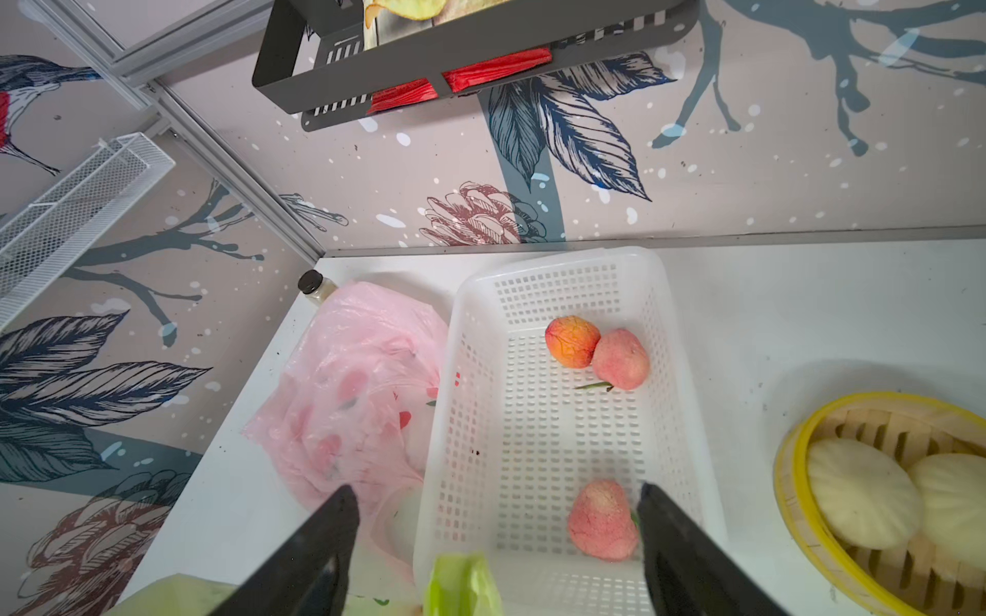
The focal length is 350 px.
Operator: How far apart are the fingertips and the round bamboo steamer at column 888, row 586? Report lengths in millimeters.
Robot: approximately 392 mm
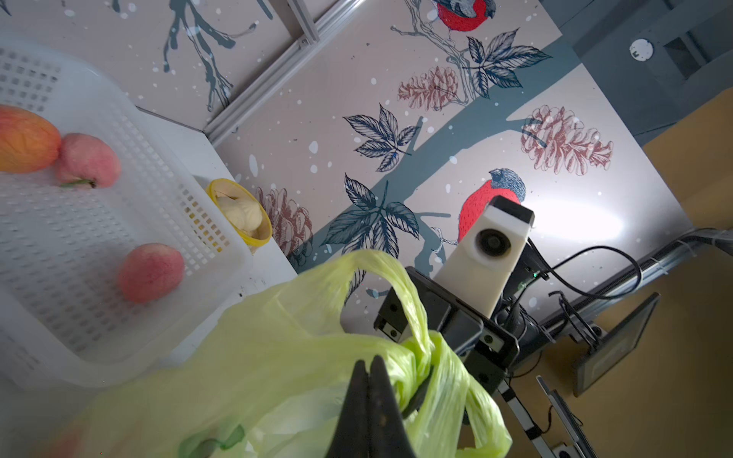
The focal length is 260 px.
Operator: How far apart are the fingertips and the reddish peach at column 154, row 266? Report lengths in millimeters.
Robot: approximately 334 mm
